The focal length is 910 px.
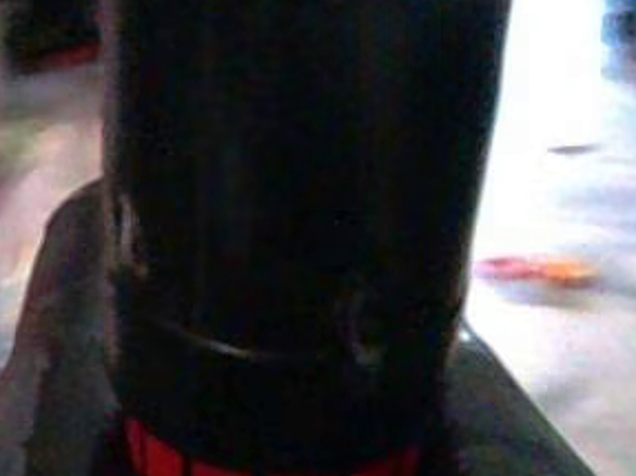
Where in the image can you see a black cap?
(275, 129)

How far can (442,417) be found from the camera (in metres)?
0.065

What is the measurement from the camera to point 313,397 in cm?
5.9

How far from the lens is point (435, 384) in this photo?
2.57 inches

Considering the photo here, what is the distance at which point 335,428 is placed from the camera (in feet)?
0.199

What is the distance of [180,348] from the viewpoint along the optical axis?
0.186ft

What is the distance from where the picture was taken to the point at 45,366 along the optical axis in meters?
0.065
